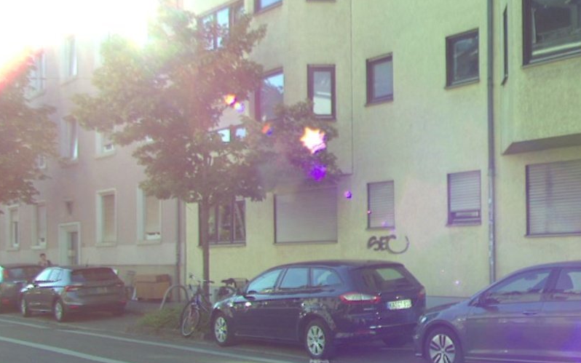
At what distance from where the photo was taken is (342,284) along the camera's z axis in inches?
431

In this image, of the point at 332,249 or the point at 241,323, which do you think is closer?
the point at 241,323

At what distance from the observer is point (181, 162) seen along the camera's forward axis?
53.5 feet

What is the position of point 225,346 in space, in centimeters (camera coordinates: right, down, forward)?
(-114, 289, 1323)

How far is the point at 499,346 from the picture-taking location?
8637mm

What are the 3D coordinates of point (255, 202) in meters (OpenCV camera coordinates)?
(-0.74, 0.48, 16.86)

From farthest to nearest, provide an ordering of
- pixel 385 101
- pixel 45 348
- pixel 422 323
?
pixel 385 101, pixel 45 348, pixel 422 323

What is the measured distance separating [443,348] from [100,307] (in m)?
13.0

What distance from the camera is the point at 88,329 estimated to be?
1891 cm

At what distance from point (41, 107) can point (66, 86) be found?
272 centimetres

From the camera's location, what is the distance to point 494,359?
8693 mm

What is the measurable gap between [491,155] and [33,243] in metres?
24.8

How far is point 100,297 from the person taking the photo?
801 inches

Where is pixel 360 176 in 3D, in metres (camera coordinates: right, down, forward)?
(1.60, -0.12, 16.46)

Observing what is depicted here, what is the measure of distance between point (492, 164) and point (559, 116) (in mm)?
2381

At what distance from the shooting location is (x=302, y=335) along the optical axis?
11393mm

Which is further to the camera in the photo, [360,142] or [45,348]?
[360,142]

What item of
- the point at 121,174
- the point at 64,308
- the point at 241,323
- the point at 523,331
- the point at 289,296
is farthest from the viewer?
the point at 121,174

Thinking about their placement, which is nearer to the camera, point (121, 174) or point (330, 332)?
point (330, 332)

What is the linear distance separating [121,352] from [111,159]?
15149 millimetres

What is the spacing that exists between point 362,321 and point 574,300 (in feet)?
11.3

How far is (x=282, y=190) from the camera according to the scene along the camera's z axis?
61.8ft

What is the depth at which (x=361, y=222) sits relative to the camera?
16.4 m
